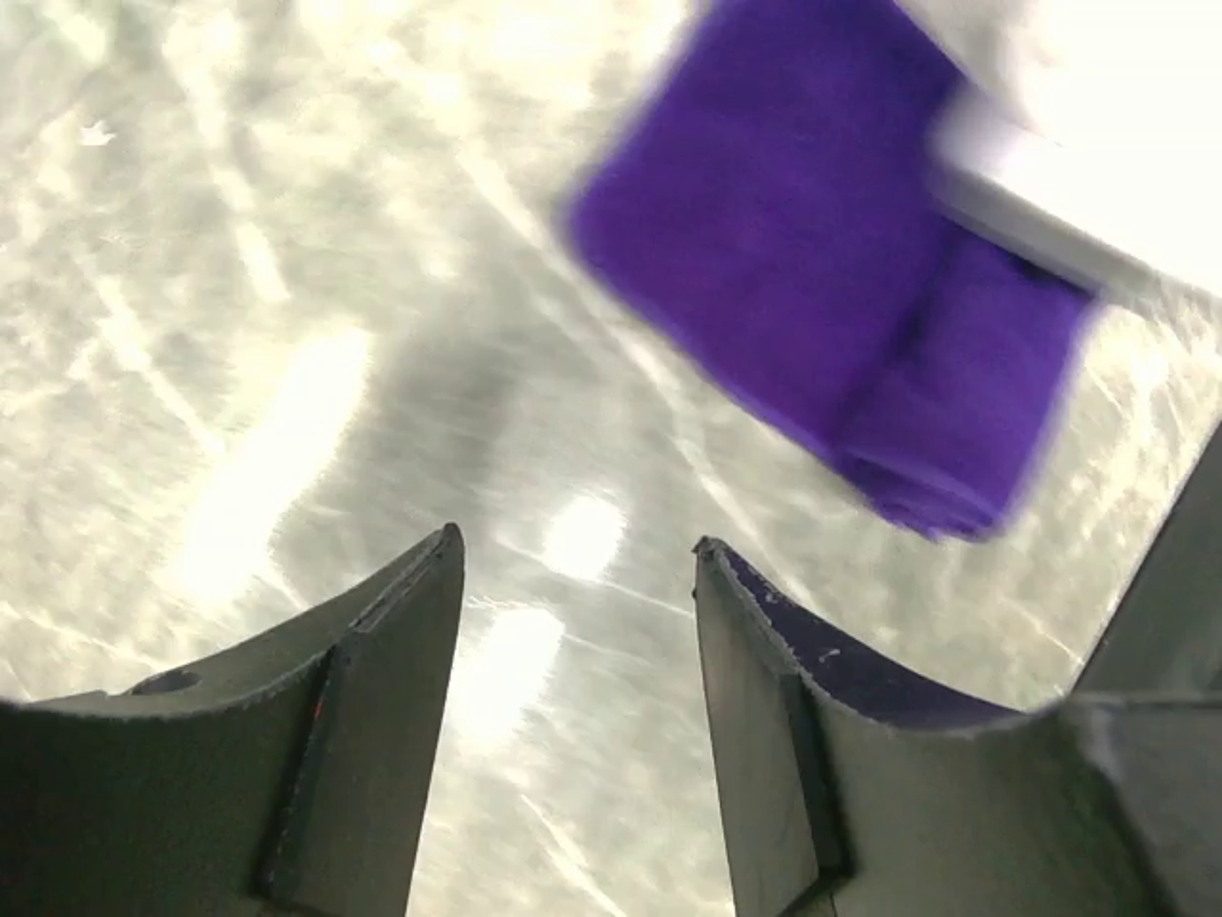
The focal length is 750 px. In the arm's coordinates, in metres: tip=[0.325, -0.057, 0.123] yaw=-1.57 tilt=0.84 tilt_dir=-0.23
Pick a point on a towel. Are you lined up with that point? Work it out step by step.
Towel: pixel (821, 289)
Spot straight below the gripper: (511, 489)
Gap right in the picture ≈ 0.116 m
Gap up in the picture ≈ 0.074 m
Picture right, in the arm's axes = (cos(yaw), sin(yaw)) = (cos(-1.57), sin(-1.57)) = (0.001, -1.000)
Picture up, in the arm's axes = (-sin(yaw), cos(yaw)) = (1.000, 0.001)
Move = gap right · picture right + gap up · picture up = 0.116 · (0.001, -1.000) + 0.074 · (1.000, 0.001) = (0.074, -0.116) m
Goal = tip + move = (0.325, -0.057) + (0.074, -0.116) = (0.399, -0.173) m
Length of the move = √(0.074² + (-0.116)²) = 0.138 m
Lined up (within 0.02 m)? 0.138 ≥ 0.02, so no
